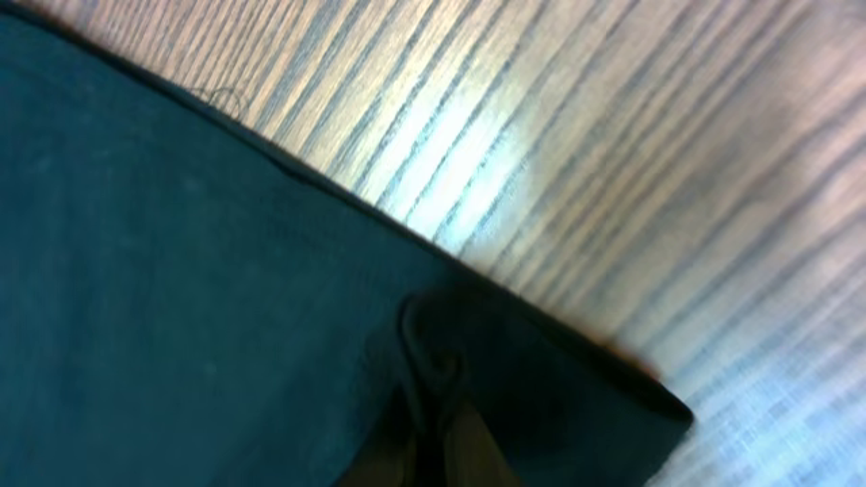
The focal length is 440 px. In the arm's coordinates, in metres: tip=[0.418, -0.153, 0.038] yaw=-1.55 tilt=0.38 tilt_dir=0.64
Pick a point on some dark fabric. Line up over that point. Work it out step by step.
Dark fabric: at (211, 283)
Going straight down, the gripper lands at: (458, 343)
Offset right in the image ≈ -0.090 m
Offset up in the image ≈ 0.012 m
Image right, in the arm's axes = (cos(yaw), sin(yaw)) = (cos(-1.55), sin(-1.55)) = (0.021, -1.000)
Image up, in the arm's axes = (-sin(yaw), cos(yaw)) = (1.000, 0.021)
Move = offset right × image right + offset up × image up = -0.090 × (0.021, -1.000) + 0.012 × (1.000, 0.021) = (0.010, 0.090) m
Goal = tip + move = (0.418, -0.153) + (0.010, 0.090) = (0.428, -0.063) m
Length of the move = √(0.010² + 0.090²) = 0.091 m
Lined up to begin with (within 0.02 m)? 0.091 ≥ 0.02, so no
